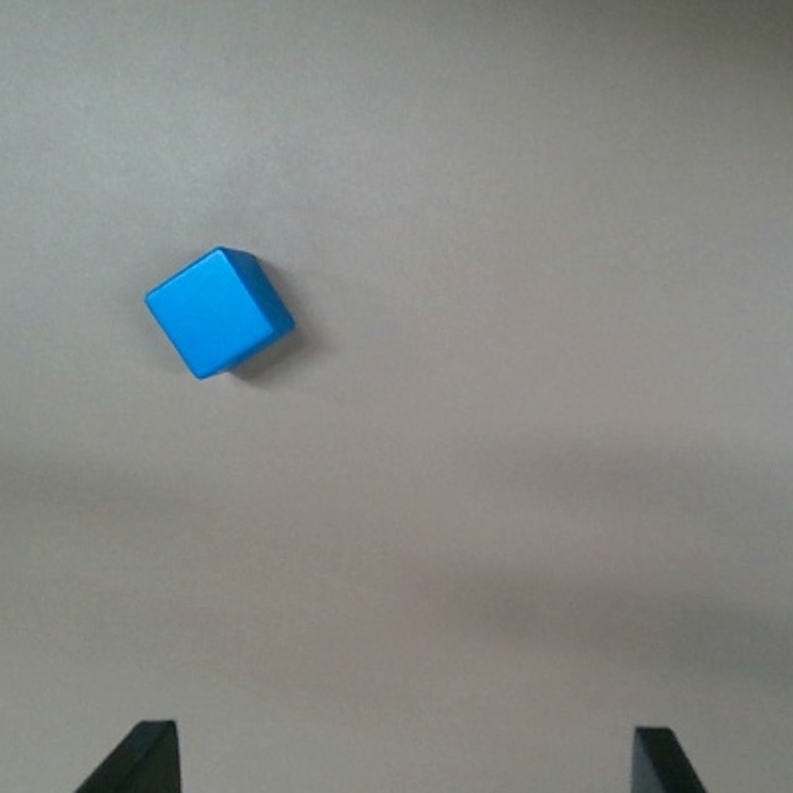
In which lateral direction, left or right, does the blue block at x=223, y=311 sit relative to the gripper?
Options: right | left
-> left
Still short of the blue block at x=223, y=311 after the jaws advance 0.4 m straight ahead?
Options: Yes | No
-> No
